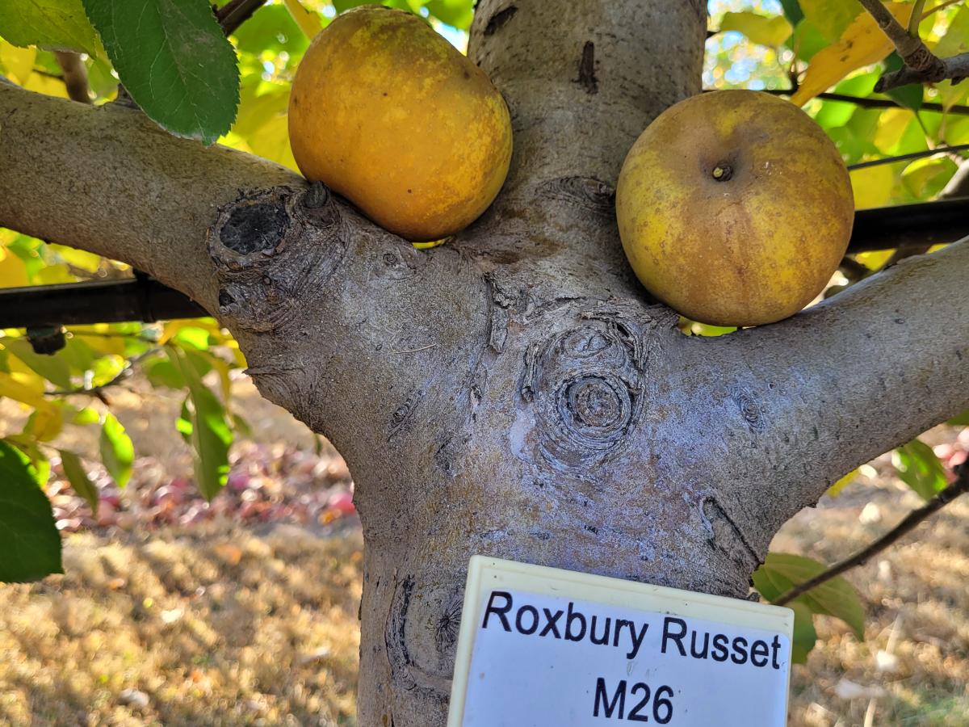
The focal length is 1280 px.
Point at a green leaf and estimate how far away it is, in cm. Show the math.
Pixel: (203, 430)
Edge pixels: (186, 350), (217, 493)
Size in the image = √((217 − 186)² + (493 − 350)²) = 146 px
True size ≈ 7.0 cm
Depth = focal length × true size / size in the image = 1280 × 7.0 / 146 = 61.4 cm
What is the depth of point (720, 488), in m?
0.40
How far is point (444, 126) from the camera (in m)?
0.42
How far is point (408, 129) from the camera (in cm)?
41.6
